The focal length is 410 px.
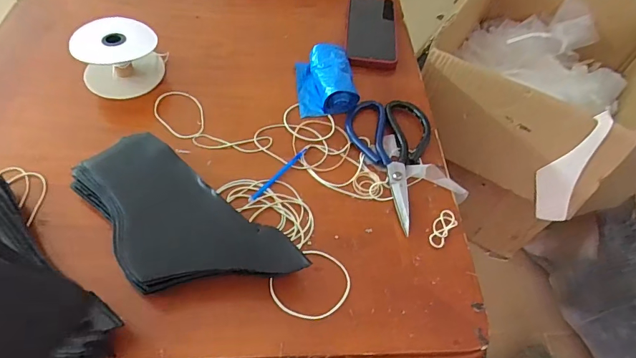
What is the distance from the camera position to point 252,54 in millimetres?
607

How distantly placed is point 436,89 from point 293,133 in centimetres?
26.9

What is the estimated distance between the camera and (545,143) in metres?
0.618

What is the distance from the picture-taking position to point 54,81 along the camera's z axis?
0.551 metres

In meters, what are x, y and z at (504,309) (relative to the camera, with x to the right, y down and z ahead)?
(0.426, 0.298, 0.941)

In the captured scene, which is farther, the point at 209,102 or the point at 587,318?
the point at 587,318

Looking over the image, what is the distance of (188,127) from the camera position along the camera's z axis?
0.517m

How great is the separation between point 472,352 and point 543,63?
25.87 inches

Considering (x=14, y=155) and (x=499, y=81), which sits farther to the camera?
(x=499, y=81)

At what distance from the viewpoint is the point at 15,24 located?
612 millimetres

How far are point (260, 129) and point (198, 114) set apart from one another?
0.085 m

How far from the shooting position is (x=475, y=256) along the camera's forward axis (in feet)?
3.132

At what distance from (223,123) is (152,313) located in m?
0.244

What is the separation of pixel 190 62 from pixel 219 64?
40mm

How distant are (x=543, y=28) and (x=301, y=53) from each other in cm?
58.4

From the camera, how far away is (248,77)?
578 mm

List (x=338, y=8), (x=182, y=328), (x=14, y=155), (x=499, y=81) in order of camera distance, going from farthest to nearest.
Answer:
(x=338, y=8) → (x=499, y=81) → (x=14, y=155) → (x=182, y=328)

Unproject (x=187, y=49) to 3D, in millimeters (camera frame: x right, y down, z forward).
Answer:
(-190, -189, 601)

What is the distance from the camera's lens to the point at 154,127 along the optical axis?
1.696ft

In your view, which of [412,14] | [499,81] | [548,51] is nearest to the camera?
[499,81]

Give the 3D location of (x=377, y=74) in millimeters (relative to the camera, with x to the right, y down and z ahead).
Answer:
(87, -154, 604)

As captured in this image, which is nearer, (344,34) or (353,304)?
(353,304)

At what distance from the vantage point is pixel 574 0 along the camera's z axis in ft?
2.677
